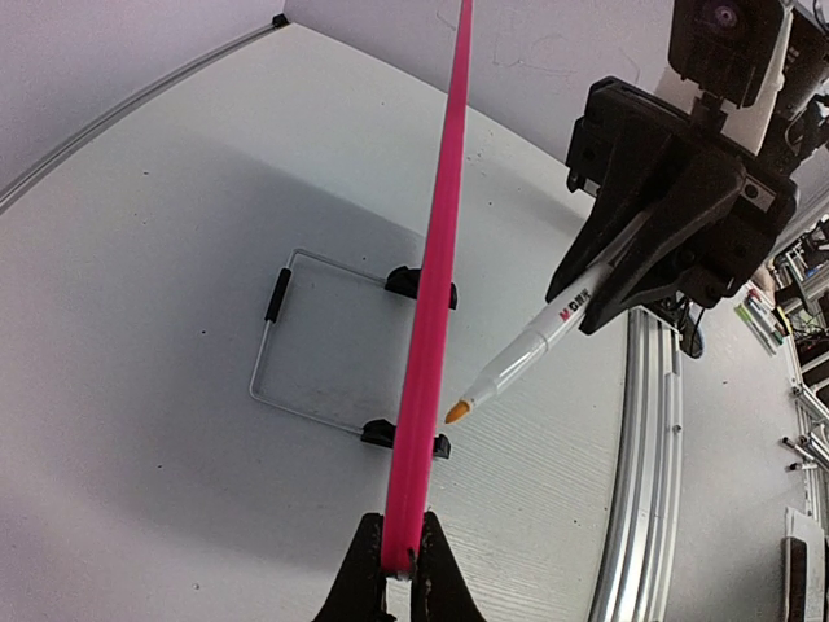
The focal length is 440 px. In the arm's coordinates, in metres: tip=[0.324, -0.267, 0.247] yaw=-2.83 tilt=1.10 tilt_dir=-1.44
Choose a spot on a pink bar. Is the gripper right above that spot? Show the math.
Pink bar: pixel (434, 297)
Going straight down, the gripper lands at: (295, 558)
Gap right in the picture ~ -0.007 m, ignoring height (the point only appears right of the landing spot because of the viewpoint)
Gap up in the picture ~ 0.038 m
Picture right, in the arm's axes = (cos(yaw), sin(yaw)) = (cos(-2.83), sin(-2.83)) = (-0.952, -0.307)
Picture up, in the arm's axes = (-sin(yaw), cos(yaw)) = (0.307, -0.952)
Move = gap right * picture right + gap up * picture up = -0.007 * (-0.952, -0.307) + 0.038 * (0.307, -0.952) = (0.018, -0.034) m
Target = tip + move = (0.324, -0.267) + (0.018, -0.034) = (0.342, -0.301) m
Distance to move = sqrt(0.018**2 + (-0.034)**2) = 0.038 m
Lined up (within 0.02 m)? 0.038 >= 0.02, so no
